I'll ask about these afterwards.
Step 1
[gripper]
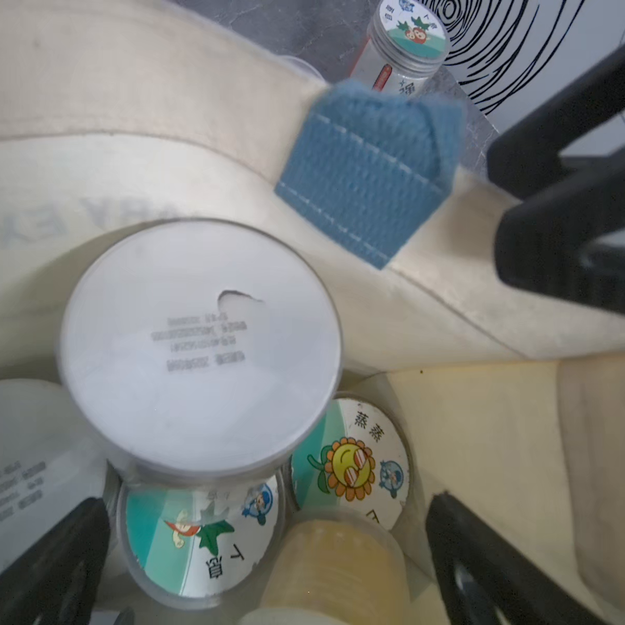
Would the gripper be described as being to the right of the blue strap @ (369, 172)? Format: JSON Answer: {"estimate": false}
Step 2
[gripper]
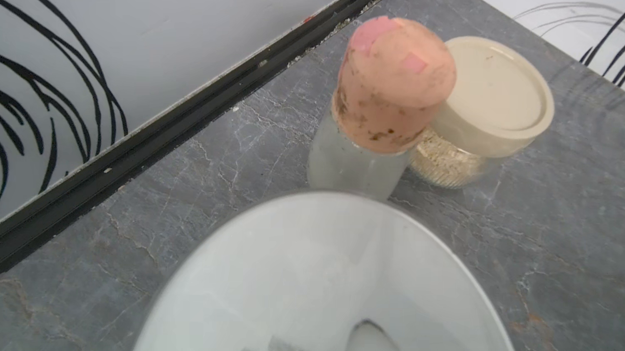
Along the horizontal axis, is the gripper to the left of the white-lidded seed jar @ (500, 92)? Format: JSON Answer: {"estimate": true}
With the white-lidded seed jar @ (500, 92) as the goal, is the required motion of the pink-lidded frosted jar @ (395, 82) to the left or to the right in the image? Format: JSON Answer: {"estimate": "right"}
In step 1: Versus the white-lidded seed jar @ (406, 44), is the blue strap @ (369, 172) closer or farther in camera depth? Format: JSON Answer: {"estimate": "closer"}
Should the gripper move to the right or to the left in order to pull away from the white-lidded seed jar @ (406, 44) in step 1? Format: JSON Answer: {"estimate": "left"}
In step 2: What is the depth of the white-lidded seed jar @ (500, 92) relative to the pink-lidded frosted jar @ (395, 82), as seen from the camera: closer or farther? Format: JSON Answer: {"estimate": "farther"}
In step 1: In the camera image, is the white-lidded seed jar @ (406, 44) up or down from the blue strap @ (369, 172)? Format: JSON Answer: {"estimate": "up"}
